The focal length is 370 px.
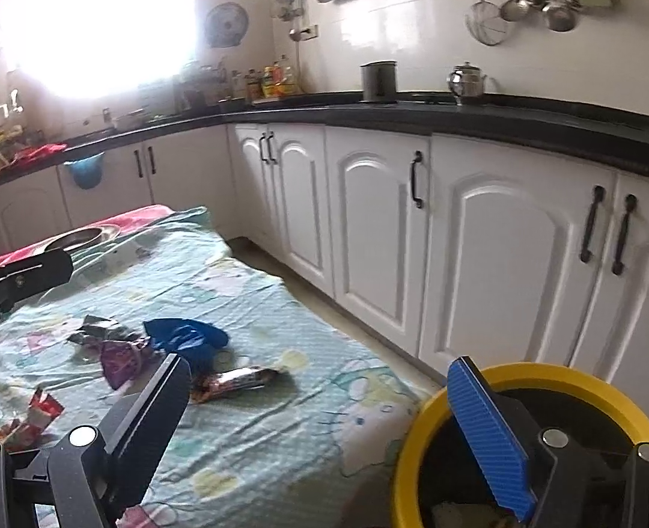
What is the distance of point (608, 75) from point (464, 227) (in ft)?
2.260

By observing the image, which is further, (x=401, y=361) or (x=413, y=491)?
(x=401, y=361)

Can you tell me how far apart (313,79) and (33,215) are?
1.593 m

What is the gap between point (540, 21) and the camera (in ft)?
2.627

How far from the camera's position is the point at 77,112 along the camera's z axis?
1.604 meters

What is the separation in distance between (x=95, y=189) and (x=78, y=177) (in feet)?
0.359

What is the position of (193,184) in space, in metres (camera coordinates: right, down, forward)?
(-0.611, -0.373, 1.625)

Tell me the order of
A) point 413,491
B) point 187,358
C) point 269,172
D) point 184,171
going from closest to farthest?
point 413,491 < point 187,358 < point 269,172 < point 184,171

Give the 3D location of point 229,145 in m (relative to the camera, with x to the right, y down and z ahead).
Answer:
(-0.454, -0.567, 1.659)

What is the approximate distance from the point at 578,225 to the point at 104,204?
5.477 ft

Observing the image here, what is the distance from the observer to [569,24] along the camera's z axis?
727 mm

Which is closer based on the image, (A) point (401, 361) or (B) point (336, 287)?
(A) point (401, 361)

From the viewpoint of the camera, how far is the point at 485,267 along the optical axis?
2.247ft

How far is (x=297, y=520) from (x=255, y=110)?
1467 millimetres

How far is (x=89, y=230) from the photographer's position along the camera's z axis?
64.7cm

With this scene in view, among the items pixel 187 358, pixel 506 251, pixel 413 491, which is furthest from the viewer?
pixel 506 251

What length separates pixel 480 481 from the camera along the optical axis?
37.9 centimetres

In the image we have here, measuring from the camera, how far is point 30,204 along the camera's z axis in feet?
3.969

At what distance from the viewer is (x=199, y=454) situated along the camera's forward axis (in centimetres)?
22.3

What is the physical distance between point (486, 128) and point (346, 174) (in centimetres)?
47.5

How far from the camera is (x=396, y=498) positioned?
8.66 inches

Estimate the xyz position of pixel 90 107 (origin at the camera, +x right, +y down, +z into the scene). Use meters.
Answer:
(-1.317, -0.886, 1.638)

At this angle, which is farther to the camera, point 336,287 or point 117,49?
point 117,49
